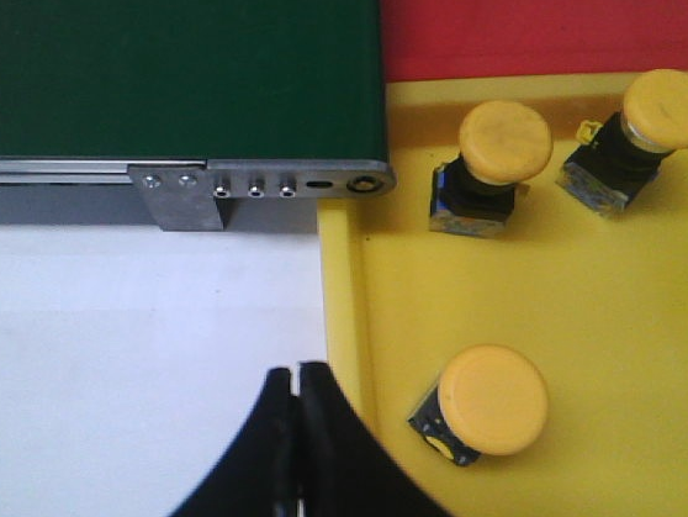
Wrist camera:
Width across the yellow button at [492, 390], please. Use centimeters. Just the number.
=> 3.7
